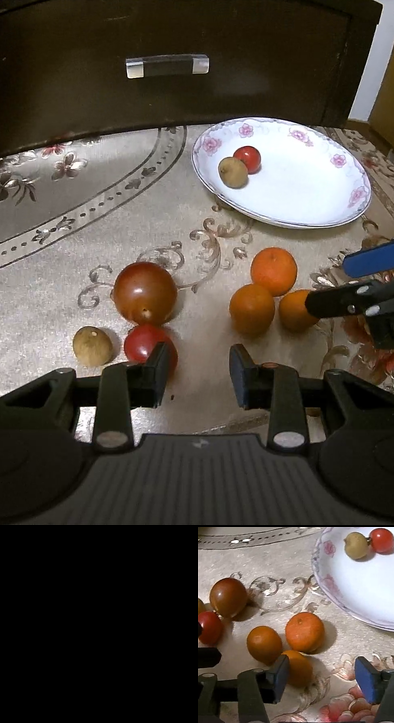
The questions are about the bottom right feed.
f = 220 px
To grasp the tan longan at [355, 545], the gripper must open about 2.5 centimetres.
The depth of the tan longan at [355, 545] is 23.1 centimetres.
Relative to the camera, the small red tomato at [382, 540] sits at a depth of 23.1 centimetres.
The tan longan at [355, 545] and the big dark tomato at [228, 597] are 14.2 centimetres apart.
